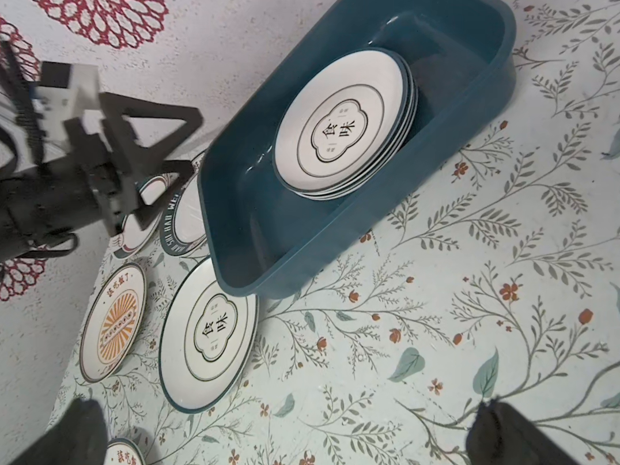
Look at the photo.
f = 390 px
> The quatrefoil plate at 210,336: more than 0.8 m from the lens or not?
no
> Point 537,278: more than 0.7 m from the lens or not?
no
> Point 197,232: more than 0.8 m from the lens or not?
no
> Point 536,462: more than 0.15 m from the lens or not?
no
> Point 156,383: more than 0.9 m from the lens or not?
no
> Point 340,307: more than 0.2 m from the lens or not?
yes
